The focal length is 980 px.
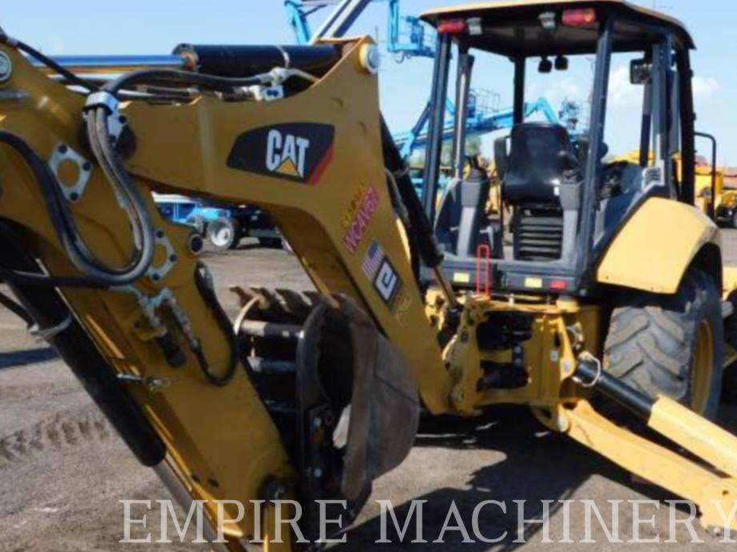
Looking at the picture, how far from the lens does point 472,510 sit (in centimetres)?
495

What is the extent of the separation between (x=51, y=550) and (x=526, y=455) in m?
2.77

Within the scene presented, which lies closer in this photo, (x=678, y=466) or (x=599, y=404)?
(x=678, y=466)

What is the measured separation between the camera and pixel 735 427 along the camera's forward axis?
6.67 m

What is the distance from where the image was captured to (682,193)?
22.1 ft

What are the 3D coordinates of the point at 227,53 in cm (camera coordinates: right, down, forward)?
(-50, -79, 353)

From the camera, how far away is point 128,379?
3.24 meters

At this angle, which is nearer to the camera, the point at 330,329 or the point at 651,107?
the point at 330,329

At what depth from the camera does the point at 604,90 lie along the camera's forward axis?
5.49m

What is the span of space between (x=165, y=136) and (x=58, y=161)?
1.23 feet

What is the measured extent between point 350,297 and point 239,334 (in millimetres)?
481

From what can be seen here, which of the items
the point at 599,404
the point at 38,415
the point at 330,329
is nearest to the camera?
the point at 330,329

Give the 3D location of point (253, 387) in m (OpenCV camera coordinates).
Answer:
(-0.43, 0.42, 3.66)

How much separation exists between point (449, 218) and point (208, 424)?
116 inches

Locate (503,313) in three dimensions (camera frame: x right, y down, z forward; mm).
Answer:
(748, 210, 5396)

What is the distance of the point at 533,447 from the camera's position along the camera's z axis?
602cm

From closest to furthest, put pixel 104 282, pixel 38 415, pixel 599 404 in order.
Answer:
pixel 104 282, pixel 599 404, pixel 38 415

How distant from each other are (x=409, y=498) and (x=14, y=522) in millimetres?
1950

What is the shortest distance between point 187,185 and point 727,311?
17.2ft

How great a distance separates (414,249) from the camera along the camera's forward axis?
483 centimetres

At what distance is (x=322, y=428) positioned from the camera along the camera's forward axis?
3783 millimetres

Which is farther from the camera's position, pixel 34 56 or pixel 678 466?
pixel 678 466

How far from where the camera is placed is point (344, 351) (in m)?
3.86
